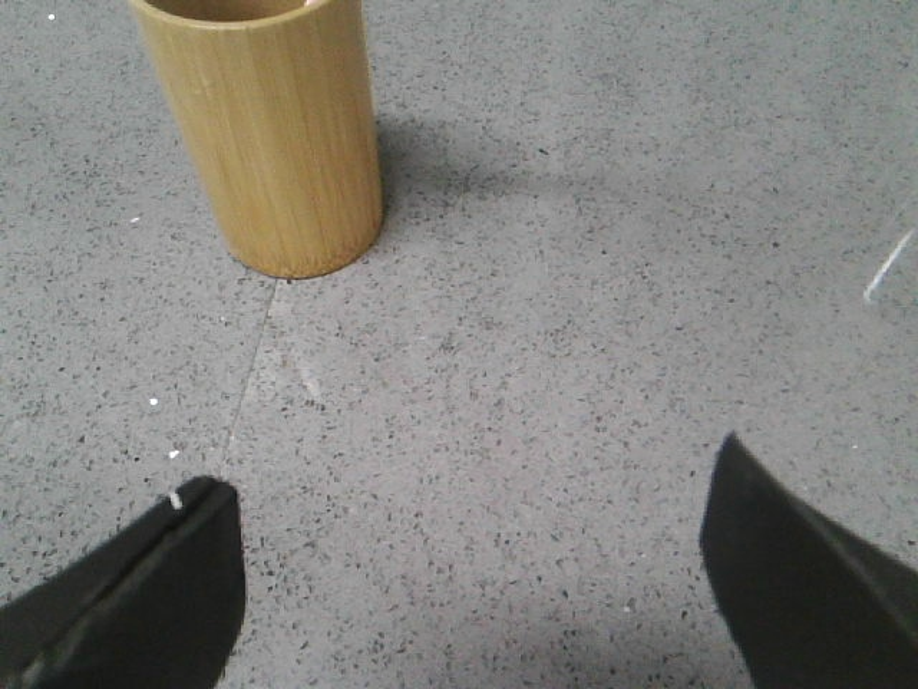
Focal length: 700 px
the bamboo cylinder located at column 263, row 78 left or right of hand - left
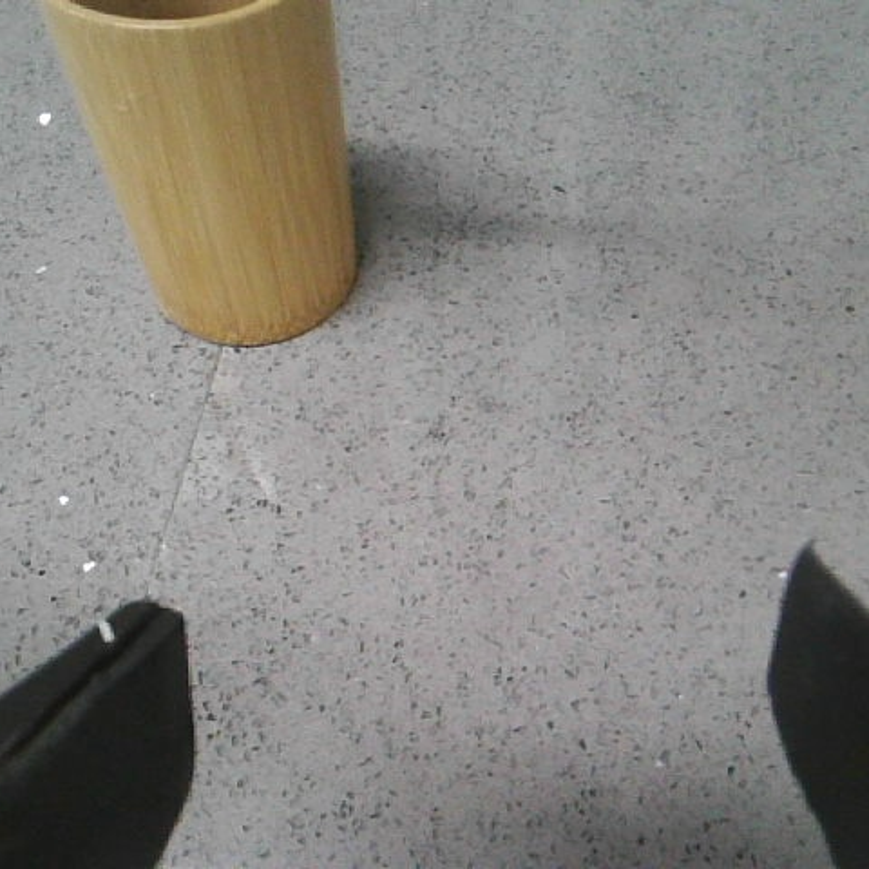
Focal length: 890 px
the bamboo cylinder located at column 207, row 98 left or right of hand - left
